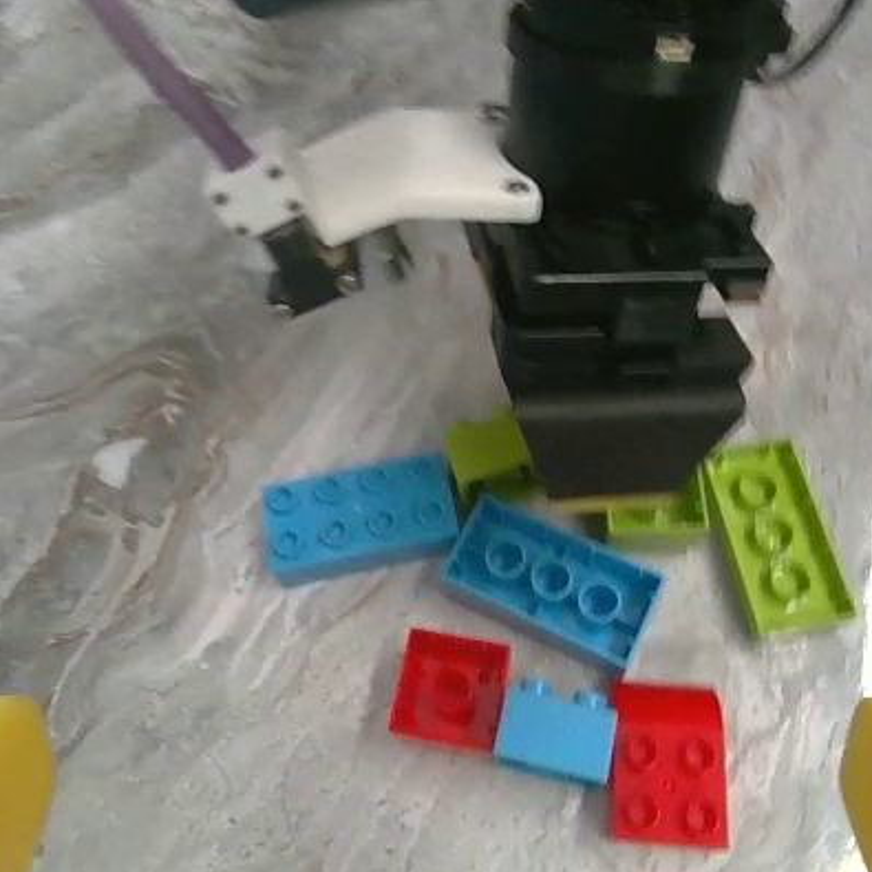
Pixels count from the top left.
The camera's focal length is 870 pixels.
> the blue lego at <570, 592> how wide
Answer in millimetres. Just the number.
34
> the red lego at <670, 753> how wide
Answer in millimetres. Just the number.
32
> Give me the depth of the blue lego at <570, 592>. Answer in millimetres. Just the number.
277
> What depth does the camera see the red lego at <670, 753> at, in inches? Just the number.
9.8
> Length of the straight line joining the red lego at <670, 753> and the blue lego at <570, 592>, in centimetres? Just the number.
5.6
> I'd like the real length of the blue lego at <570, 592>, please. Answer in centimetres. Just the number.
6.4
